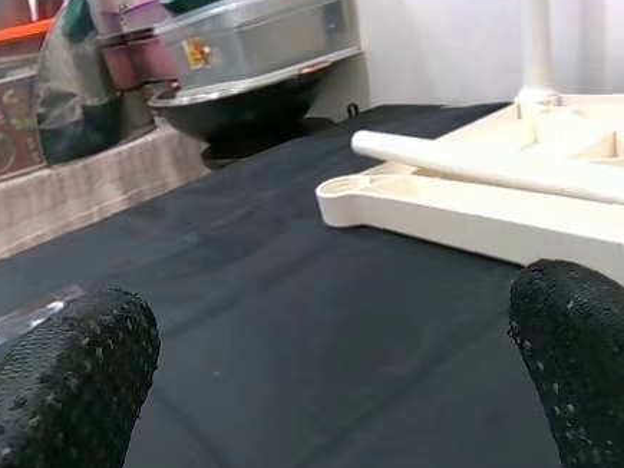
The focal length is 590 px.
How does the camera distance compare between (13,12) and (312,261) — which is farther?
(13,12)

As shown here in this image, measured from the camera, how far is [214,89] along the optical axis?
1015 millimetres

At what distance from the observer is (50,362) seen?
6.9 cm

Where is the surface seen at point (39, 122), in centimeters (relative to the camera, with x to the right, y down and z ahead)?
(-53.5, -21.8, 112.7)

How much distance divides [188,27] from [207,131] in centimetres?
18.8

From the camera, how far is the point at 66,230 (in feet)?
3.796

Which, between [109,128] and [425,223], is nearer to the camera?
[425,223]

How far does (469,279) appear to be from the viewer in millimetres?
427

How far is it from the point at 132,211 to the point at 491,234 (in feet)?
1.585

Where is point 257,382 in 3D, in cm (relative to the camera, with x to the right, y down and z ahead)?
(-3.5, 9.3, 36.1)

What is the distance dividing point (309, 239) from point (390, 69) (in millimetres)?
575

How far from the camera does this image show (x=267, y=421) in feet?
1.070

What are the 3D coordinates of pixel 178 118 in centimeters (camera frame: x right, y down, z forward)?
(-23.4, -20.2, 101.7)

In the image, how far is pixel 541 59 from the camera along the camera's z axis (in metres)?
0.711

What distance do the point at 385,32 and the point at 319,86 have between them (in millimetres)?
144

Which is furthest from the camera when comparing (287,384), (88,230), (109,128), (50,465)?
(109,128)

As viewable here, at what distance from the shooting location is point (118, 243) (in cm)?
64.6

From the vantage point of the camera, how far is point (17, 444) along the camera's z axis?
0.058 meters

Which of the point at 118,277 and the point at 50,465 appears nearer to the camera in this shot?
the point at 50,465

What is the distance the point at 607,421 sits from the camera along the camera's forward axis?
0.073m

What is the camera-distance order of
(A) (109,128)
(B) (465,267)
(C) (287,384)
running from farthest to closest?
1. (A) (109,128)
2. (B) (465,267)
3. (C) (287,384)

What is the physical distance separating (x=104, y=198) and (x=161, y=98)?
246mm

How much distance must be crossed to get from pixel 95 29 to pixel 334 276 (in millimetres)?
1006
